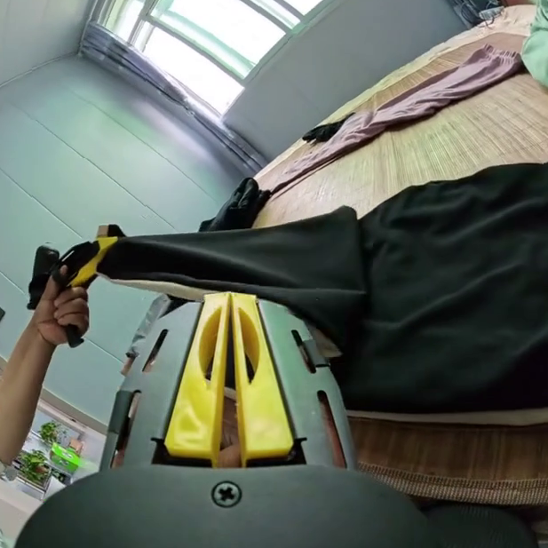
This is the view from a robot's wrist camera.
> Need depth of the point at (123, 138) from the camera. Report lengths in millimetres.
Somewhere near 2118 millimetres.
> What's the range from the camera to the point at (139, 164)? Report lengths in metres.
The camera is 2.173 metres from the point at (139, 164).
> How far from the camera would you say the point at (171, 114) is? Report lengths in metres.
Depth: 2.567 metres.
